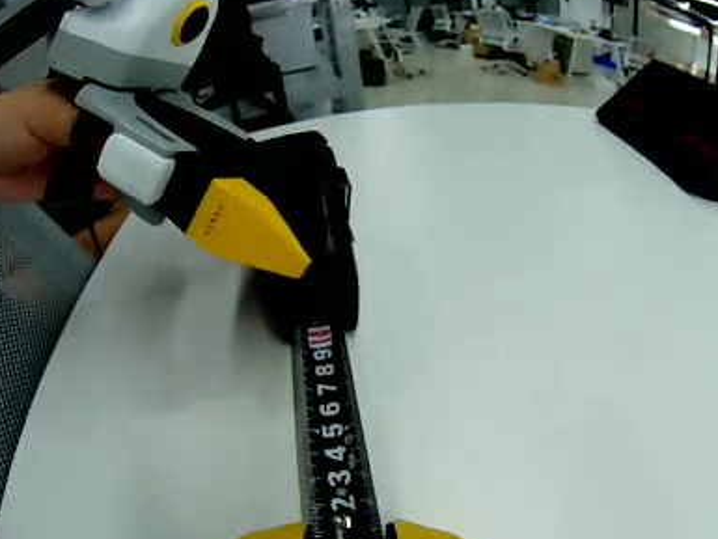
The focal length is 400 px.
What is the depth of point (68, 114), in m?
0.119
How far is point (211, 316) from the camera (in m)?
0.226
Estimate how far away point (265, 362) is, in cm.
19.5
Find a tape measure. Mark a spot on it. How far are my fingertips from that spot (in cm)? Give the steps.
Where the fingertips would meet: pixel (362, 507), depth: about 12.5 cm
Tape measure: pixel (334, 463), depth: about 12.8 cm
Ahead = object depth - fingertip depth = 12.8 - 12.5 = 0.3 cm
Right of the fingertips: about -0.9 cm
Down from the fingertips: about -1.6 cm
Straight-line distance = sqrt(ahead^2 + right^2 + down^2) = sqrt(0.3^2 + (-0.9)^2 + (-1.6)^2) = 1.9 cm
